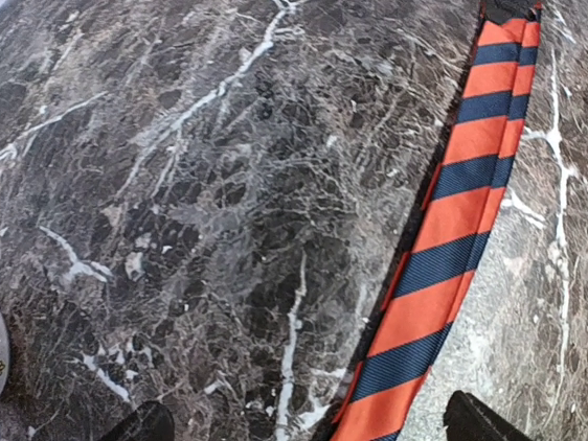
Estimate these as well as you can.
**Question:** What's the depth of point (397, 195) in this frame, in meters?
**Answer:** Approximately 0.199 meters.

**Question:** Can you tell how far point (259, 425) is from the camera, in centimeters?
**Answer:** Approximately 16.8 centimeters.

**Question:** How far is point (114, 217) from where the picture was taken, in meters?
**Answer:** Approximately 0.202 meters.

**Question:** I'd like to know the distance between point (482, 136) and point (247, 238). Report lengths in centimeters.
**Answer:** Approximately 15.5 centimeters.

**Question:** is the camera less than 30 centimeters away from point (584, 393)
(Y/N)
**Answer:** Y.

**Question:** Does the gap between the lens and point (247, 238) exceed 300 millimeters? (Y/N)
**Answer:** N.

